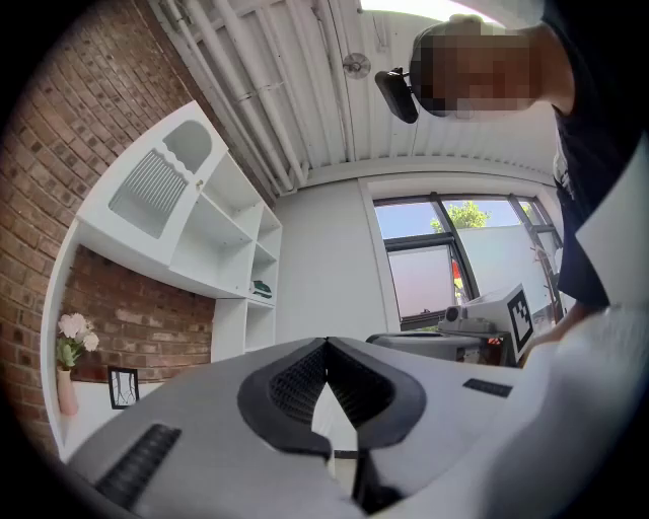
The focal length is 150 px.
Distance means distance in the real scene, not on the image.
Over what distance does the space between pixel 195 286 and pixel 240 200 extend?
26.54 inches

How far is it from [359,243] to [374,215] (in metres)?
0.38

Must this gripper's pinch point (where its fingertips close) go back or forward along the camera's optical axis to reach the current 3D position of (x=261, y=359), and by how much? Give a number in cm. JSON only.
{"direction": "back", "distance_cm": 3.8}

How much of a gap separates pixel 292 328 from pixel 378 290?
794 mm

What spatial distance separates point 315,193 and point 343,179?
0.41 m

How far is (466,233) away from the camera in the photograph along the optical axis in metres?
1.62

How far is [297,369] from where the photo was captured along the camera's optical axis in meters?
0.07

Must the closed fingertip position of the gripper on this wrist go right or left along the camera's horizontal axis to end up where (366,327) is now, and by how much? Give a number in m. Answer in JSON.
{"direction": "right", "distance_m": 0.309}

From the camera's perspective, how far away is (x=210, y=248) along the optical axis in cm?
79.4

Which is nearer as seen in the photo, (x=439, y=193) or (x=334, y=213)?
(x=334, y=213)

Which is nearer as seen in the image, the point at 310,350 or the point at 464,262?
the point at 310,350

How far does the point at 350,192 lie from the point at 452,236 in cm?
137.2

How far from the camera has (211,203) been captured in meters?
0.56

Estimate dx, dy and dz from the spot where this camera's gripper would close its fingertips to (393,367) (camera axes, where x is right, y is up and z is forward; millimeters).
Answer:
(24, 2, -50)

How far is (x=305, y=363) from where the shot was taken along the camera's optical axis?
0.271 feet

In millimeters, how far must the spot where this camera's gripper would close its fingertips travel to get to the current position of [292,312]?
1276

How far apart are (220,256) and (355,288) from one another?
1.03 m

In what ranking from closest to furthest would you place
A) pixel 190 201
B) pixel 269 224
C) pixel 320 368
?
pixel 320 368 → pixel 190 201 → pixel 269 224

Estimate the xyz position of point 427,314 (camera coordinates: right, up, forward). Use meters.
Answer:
(0.995, -0.549, 1.294)

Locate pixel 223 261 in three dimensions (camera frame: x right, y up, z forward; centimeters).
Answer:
(-62.8, -1.3, 83.9)

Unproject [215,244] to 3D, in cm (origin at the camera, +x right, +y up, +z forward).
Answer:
(-68.8, 8.8, 83.3)

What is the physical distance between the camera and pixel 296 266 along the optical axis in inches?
57.52

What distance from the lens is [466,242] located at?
1569mm

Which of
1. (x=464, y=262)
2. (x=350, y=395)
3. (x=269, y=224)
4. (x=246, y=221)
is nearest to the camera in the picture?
(x=350, y=395)

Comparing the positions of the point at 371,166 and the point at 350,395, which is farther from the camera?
the point at 371,166

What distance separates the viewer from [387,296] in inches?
46.07

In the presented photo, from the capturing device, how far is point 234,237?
81.3cm
